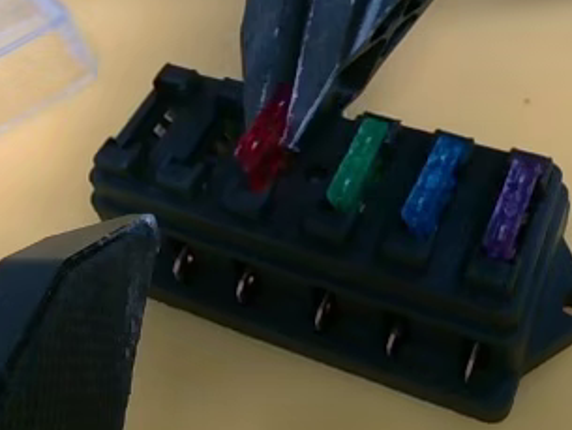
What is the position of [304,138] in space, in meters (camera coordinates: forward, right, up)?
(0.135, 0.003, 0.014)

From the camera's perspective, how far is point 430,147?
0.445ft

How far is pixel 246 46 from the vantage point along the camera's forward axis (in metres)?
0.13

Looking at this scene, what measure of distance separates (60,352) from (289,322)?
0.250 feet

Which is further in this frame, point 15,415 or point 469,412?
point 469,412

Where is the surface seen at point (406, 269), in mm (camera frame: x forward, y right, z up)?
(128, 21, -9)

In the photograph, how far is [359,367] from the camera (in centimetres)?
14.0

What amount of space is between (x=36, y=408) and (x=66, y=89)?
153 millimetres

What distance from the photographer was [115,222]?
0.10 meters

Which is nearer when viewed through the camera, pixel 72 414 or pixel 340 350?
pixel 72 414

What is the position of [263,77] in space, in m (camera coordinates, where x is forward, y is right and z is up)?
(0.131, -0.004, 0.025)

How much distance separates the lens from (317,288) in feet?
0.46

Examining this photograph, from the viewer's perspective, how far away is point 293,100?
128 mm

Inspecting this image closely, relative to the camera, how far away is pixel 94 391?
0.08 m

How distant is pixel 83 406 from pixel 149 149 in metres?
0.08

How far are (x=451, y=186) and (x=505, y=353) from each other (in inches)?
1.22

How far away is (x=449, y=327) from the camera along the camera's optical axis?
0.418 ft

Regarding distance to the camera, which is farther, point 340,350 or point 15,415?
point 340,350

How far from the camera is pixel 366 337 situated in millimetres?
141

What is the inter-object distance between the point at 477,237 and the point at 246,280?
0.152 feet
